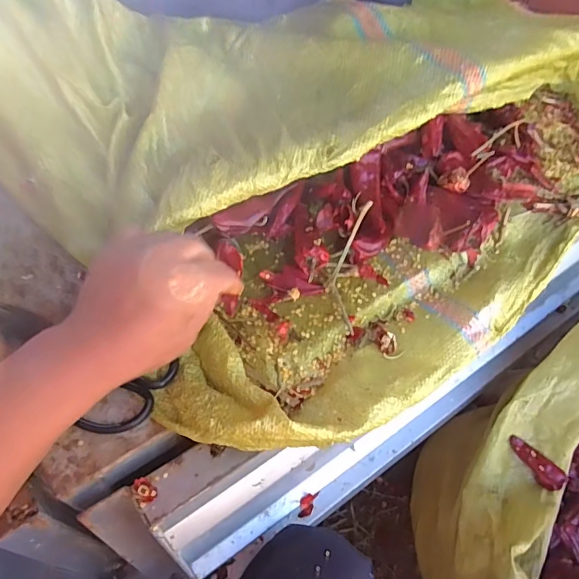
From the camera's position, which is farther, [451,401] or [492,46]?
[451,401]

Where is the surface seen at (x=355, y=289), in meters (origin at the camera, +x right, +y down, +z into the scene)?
(0.065, 0.004, 0.453)

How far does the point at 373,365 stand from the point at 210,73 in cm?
38.8

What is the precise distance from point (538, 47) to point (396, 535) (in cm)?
81.5

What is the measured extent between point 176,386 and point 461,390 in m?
0.497

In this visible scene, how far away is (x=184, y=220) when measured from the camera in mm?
402

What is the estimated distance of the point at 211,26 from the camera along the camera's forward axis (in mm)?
624

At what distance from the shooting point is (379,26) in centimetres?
59.4

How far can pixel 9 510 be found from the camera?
1.042 ft

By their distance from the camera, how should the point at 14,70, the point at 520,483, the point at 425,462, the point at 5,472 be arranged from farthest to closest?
the point at 425,462 → the point at 520,483 → the point at 14,70 → the point at 5,472

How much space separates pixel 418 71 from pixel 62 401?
1.560 feet

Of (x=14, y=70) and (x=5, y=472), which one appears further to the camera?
(x=14, y=70)

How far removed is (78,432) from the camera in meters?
0.345

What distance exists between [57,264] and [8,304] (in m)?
0.060

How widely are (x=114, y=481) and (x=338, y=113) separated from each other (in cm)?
41.9

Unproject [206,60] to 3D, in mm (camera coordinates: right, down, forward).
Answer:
(-96, -256, 567)

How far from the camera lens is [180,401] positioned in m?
0.344

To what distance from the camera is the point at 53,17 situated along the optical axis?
1.664 ft

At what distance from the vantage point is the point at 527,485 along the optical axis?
648mm

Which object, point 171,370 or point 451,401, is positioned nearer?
point 171,370

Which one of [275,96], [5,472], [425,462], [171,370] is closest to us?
[5,472]

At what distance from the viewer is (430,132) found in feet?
1.739

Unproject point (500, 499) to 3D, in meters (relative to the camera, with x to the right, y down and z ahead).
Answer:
(0.307, 0.310, 0.639)
